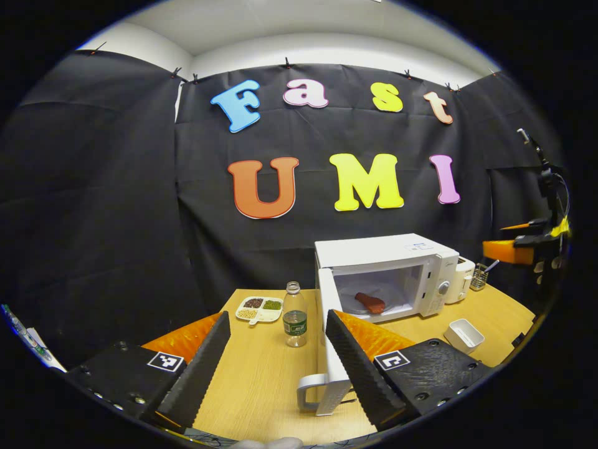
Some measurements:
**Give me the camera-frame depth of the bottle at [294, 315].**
It's roughly 40.5cm from the lens.

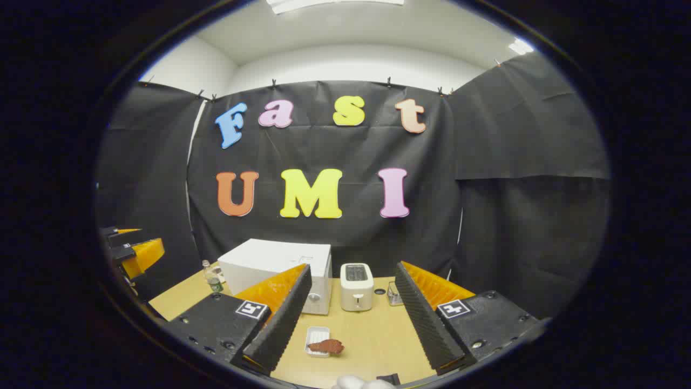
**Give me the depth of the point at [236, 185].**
It's roughly 93.3cm from the lens.

